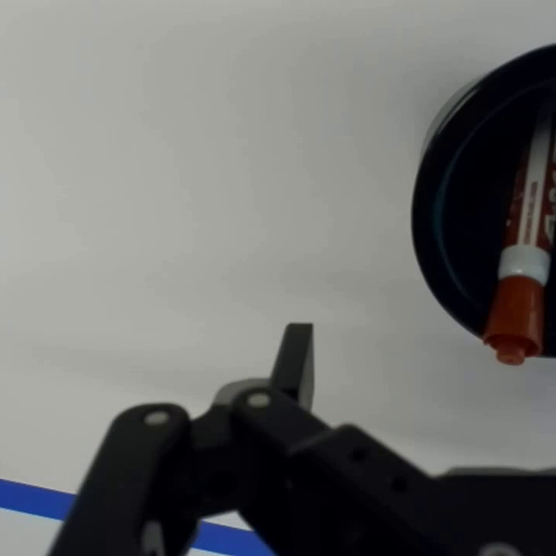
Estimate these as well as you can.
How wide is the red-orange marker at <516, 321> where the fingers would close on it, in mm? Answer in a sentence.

The span of the red-orange marker at <516, 321> from edge to edge is 16 mm.

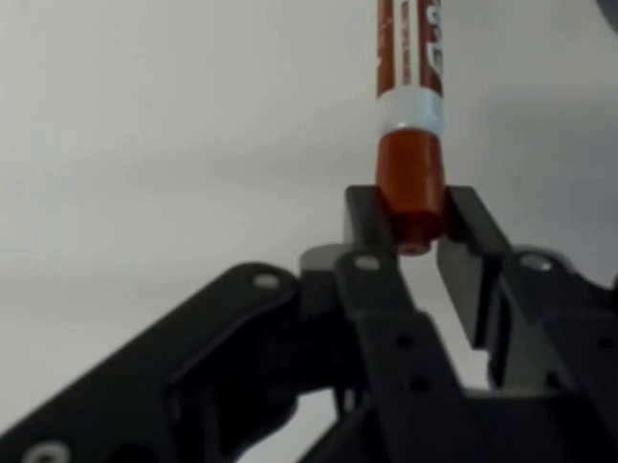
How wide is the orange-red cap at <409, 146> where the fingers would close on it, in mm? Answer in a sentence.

The span of the orange-red cap at <409, 146> from edge to edge is 15 mm.

